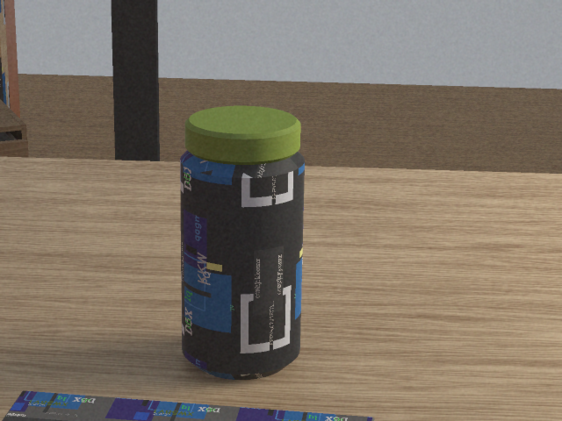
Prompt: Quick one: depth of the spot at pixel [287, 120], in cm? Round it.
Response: ~61 cm

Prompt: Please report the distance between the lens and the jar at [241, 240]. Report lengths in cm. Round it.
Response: ~60 cm

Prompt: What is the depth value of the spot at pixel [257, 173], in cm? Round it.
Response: ~59 cm

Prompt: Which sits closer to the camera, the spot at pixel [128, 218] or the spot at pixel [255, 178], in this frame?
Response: the spot at pixel [255, 178]

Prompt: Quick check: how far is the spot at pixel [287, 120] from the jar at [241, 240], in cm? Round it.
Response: ~6 cm

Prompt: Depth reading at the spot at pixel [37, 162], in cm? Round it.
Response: ~96 cm

